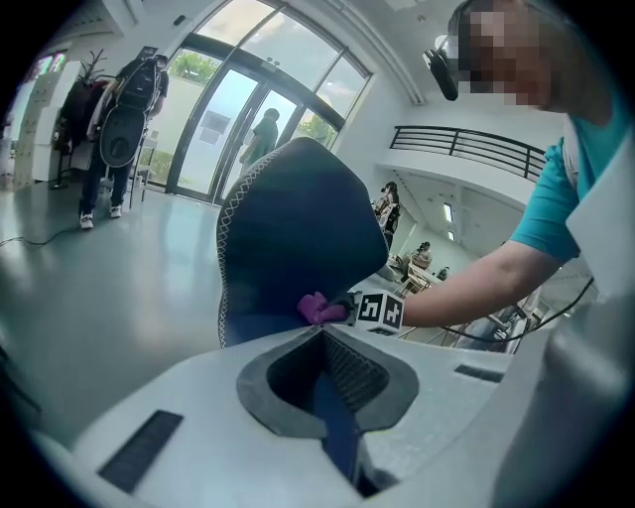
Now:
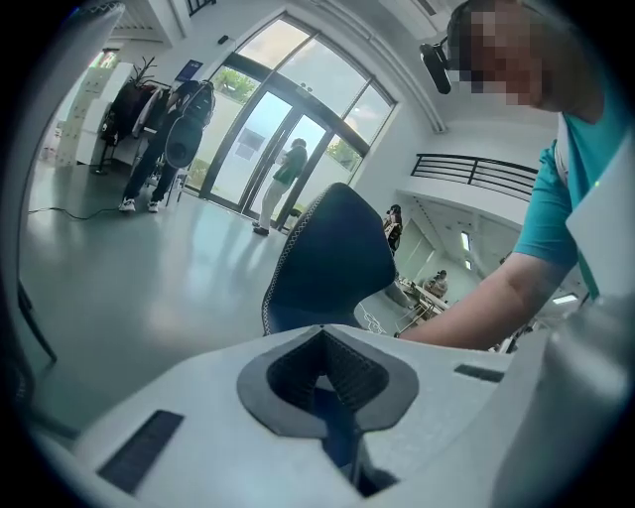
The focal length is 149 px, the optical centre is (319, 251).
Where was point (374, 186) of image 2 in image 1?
[353, 160]
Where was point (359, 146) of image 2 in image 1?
[334, 120]
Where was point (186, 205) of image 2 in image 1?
[152, 204]
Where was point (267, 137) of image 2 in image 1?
[232, 117]
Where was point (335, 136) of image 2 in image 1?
[308, 111]
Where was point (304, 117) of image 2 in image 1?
[271, 93]
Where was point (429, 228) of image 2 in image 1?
[410, 202]
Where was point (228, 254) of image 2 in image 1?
[200, 250]
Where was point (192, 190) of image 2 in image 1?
[157, 185]
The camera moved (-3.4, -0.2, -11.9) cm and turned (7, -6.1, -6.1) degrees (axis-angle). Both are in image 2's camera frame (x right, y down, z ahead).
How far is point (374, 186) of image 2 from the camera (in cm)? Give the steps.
Same point in image 1: (353, 160)
Lens distortion: too large to triangulate
Depth ≈ 329.1 cm
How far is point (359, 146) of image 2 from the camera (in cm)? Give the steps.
Same point in image 1: (334, 120)
Lens distortion: too large to triangulate
Depth ≈ 301.2 cm
